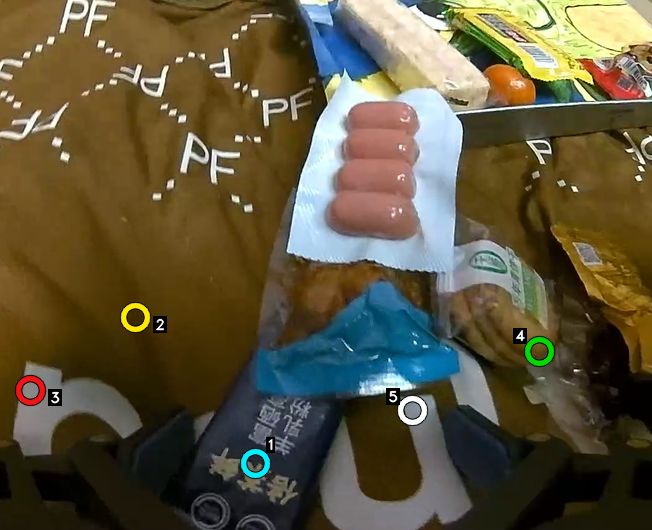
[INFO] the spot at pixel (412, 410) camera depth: 151mm
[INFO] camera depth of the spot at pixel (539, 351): 160mm
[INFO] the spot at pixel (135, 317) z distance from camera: 160mm
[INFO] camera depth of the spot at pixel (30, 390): 112mm
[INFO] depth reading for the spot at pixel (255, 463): 129mm
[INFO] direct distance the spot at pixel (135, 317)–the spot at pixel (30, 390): 54mm
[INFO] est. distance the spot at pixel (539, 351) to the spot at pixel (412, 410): 56mm
